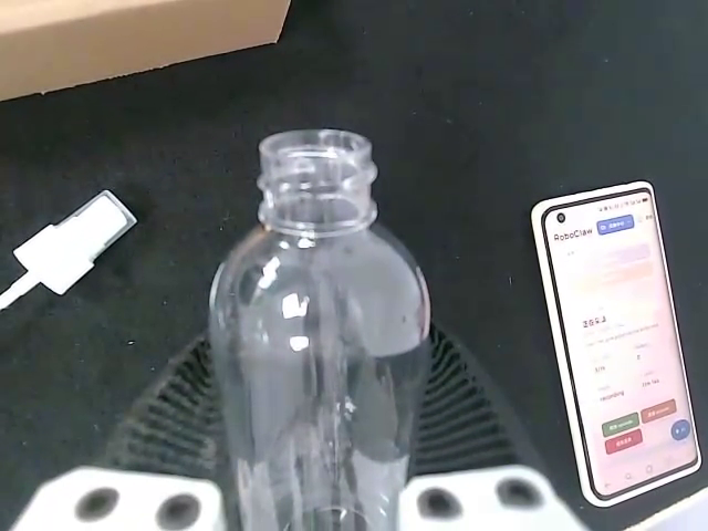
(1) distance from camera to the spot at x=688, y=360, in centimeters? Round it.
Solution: 28 cm, roughly.
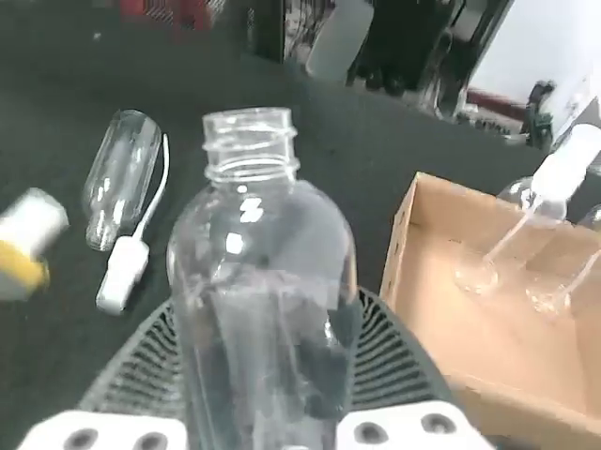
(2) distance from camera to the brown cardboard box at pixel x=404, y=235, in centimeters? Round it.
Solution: 29 cm, roughly.
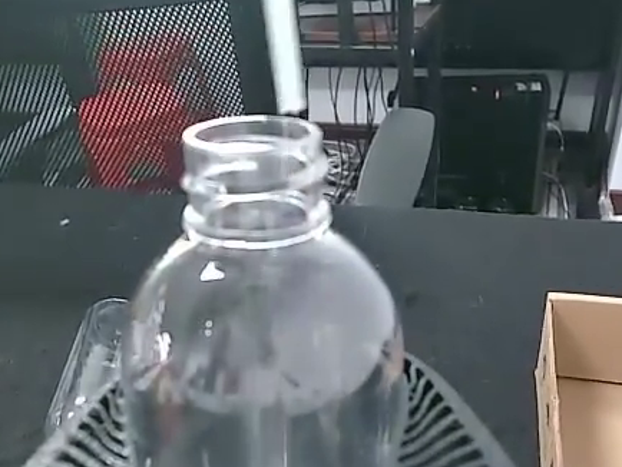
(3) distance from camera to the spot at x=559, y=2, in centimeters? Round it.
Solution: 155 cm, roughly.
